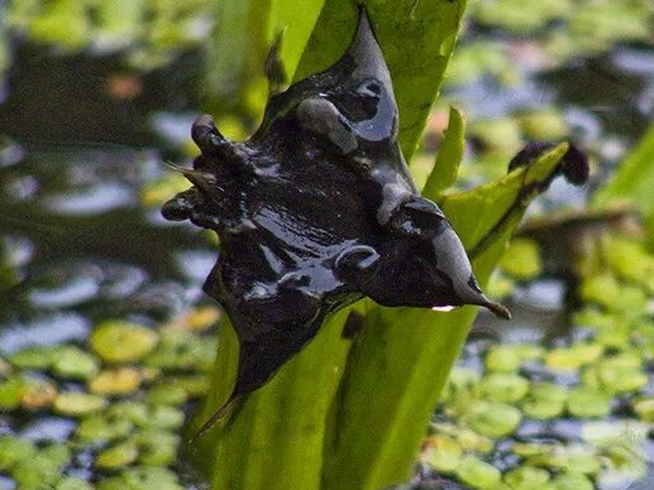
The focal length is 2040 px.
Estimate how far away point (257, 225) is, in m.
0.18
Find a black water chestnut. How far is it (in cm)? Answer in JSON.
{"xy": [318, 216], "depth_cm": 17.9}
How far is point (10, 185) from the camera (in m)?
0.28
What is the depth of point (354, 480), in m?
0.22
